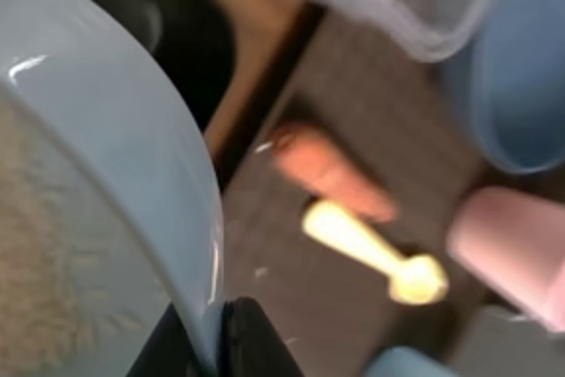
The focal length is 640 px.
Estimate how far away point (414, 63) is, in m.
0.371
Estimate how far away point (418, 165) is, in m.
0.406
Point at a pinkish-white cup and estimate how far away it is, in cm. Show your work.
Location: (536, 246)
Edge pixels: (519, 306), (550, 203)
Apparent size = √((550 − 519)² + (306 − 203)²) = 108 px
Physical size ≈ 6.9 cm
Depth = focal length × physical size / apparent size = 640 × 6.9 / 108 = 40.9 cm
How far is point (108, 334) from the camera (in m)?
0.130
